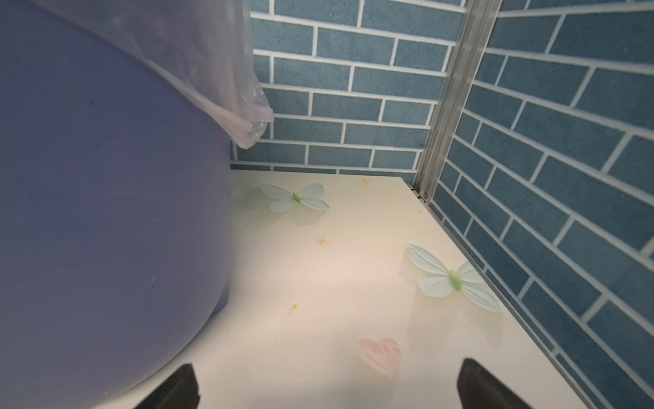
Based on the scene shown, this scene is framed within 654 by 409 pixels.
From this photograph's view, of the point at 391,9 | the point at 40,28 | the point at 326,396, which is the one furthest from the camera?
the point at 391,9

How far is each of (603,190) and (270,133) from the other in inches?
16.62

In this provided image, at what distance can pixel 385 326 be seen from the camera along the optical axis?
0.248m

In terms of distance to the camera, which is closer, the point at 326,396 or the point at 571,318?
the point at 326,396

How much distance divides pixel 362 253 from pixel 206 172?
22.7cm

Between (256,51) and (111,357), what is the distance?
1.273 ft

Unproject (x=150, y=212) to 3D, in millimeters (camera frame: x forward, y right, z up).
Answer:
(119, -82, -4)

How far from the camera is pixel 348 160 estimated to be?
1.663 ft

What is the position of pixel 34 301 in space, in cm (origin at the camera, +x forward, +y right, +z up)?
(9.7, -11.3, -3.5)

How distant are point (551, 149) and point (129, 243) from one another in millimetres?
409

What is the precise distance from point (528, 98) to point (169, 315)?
1.448 feet

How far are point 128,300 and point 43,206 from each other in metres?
0.061

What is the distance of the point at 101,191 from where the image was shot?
0.099m

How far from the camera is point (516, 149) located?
365 mm

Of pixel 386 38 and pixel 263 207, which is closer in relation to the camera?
pixel 263 207

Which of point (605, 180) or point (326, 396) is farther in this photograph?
point (605, 180)

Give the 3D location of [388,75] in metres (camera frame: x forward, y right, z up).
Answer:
(0.451, 0.101, 0.197)

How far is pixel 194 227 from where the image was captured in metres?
0.148

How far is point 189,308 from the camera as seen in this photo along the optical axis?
0.173m

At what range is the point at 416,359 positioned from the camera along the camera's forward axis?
0.225 meters

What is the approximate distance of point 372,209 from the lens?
414mm

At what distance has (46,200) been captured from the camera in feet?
0.284

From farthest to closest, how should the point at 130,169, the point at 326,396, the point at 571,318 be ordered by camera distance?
the point at 571,318 → the point at 326,396 → the point at 130,169
